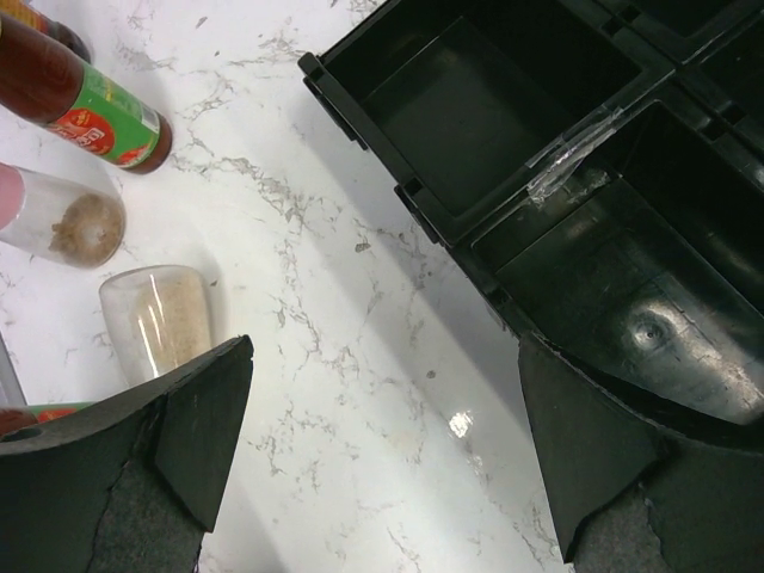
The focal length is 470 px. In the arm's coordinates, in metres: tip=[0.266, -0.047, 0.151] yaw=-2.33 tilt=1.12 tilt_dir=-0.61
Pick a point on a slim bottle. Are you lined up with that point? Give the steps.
Slim bottle: at (62, 221)
Going straight down, the gripper lands at: (458, 367)
Error right in the picture ~ -0.264 m
Error up in the picture ~ 0.104 m
Picture right, in the arm's axes = (cos(yaw), sin(yaw)) = (cos(-2.33), sin(-2.33)) = (-0.688, -0.725)
Picture up, in the arm's axes = (-sin(yaw), cos(yaw)) = (0.725, -0.688)
Move = error right * picture right + error up * picture up = -0.264 * (-0.688, -0.725) + 0.104 * (0.725, -0.688) = (0.257, 0.120) m
New position = tip + move = (0.266, -0.047) + (0.257, 0.120) = (0.523, 0.073) m
Length of the move = sqrt(0.257**2 + 0.120**2) = 0.284 m
Lined up (within 0.02 m)? 0.284 >= 0.02, so no
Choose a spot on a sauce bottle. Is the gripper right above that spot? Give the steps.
Sauce bottle: at (51, 88)
Going straight down, the gripper lands at: (458, 367)
Error right in the picture ~ -0.221 m
Error up in the picture ~ 0.166 m
Picture right, in the arm's axes = (cos(yaw), sin(yaw)) = (cos(-2.33), sin(-2.33)) = (-0.688, -0.725)
Picture up, in the arm's axes = (-sin(yaw), cos(yaw)) = (0.725, -0.688)
Move = error right * picture right + error up * picture up = -0.221 * (-0.688, -0.725) + 0.166 * (0.725, -0.688) = (0.272, 0.046) m
New position = tip + move = (0.266, -0.047) + (0.272, 0.046) = (0.538, -0.001) m
Length of the move = sqrt(0.272**2 + 0.046**2) = 0.276 m
Lined up (within 0.02 m)? 0.276 >= 0.02, so no
